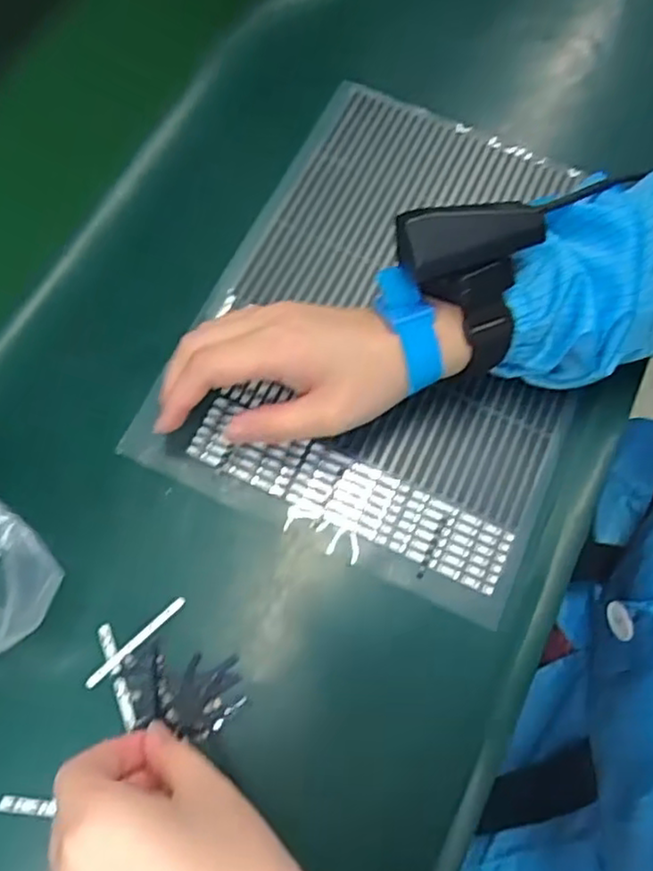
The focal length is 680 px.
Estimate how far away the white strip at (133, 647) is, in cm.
35.3
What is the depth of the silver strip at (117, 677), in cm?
34.9
